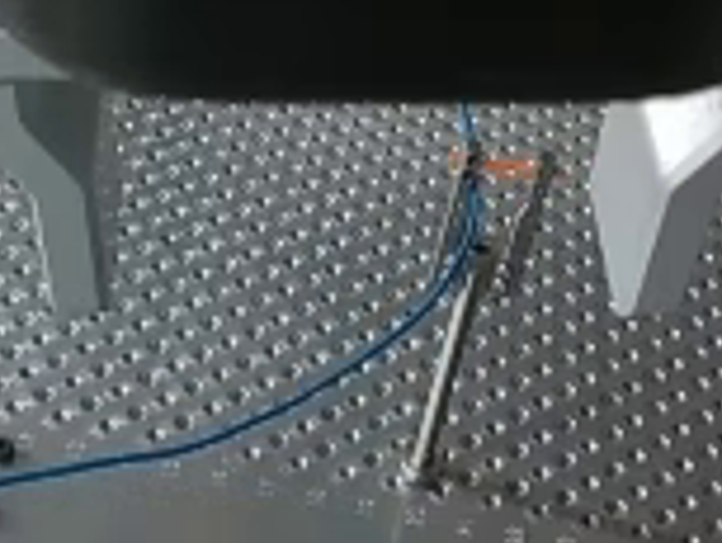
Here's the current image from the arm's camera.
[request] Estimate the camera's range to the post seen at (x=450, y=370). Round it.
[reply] 55 cm
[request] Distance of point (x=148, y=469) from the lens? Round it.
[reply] 57 cm
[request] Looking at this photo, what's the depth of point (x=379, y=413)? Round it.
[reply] 62 cm
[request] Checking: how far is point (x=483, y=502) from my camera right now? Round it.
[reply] 59 cm
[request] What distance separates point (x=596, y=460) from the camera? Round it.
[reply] 62 cm
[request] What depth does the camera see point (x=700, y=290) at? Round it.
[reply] 71 cm
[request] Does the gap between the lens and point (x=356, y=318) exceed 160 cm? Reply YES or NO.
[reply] NO
